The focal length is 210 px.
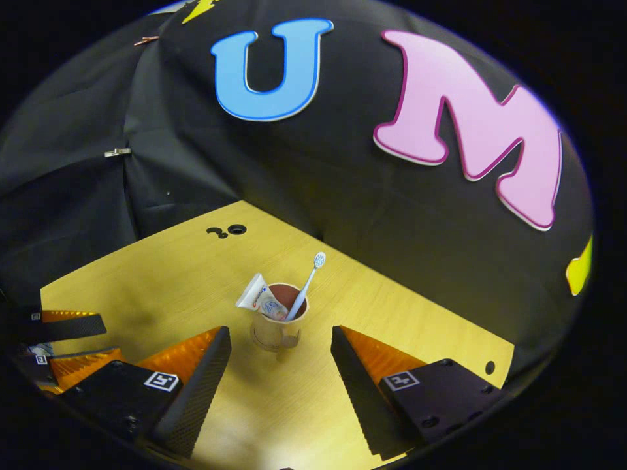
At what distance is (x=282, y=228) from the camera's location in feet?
2.033

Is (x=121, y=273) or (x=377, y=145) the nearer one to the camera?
(x=377, y=145)

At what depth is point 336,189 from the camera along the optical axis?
1.345 feet

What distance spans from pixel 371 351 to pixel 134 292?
1.618ft

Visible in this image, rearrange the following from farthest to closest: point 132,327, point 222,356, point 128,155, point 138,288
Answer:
point 128,155, point 138,288, point 132,327, point 222,356

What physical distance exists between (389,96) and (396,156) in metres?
0.114

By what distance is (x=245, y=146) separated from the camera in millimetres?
446

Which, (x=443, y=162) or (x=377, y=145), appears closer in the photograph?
(x=443, y=162)

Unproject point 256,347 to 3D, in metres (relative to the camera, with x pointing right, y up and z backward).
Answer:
(-0.091, -0.223, -0.308)

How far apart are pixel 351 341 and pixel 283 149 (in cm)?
41.2

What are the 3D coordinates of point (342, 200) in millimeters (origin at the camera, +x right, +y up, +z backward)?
(60, 78, -421)

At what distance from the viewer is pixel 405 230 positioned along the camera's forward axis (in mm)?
377

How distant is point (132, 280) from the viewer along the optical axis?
355 millimetres

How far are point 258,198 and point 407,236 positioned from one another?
1.353 feet

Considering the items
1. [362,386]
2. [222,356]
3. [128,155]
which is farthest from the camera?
[128,155]

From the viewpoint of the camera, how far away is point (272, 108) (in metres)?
0.344

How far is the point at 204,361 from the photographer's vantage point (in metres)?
0.085

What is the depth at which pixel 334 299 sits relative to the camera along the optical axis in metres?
0.430

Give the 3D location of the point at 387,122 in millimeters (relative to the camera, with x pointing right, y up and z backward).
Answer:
(124, 197, -271)

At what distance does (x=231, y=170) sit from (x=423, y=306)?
63.4cm

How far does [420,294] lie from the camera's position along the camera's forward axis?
447 millimetres

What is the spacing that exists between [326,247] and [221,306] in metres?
0.321

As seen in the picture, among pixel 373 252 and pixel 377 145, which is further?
pixel 373 252
